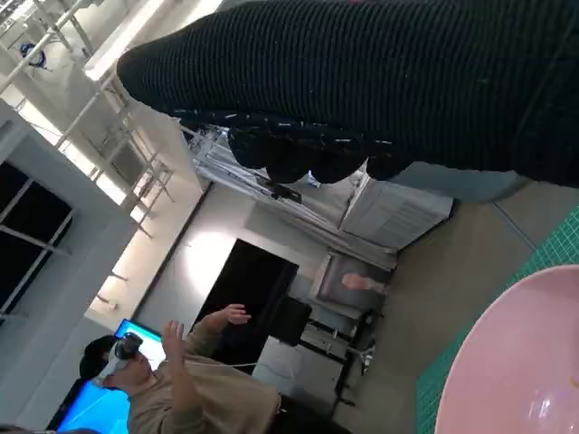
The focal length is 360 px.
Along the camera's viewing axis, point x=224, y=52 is 8 cm out.
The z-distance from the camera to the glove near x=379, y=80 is 7 cm.
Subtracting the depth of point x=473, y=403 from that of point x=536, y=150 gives -22 cm.
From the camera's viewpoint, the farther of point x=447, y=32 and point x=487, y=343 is point x=487, y=343.
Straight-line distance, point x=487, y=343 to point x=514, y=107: 27 cm.
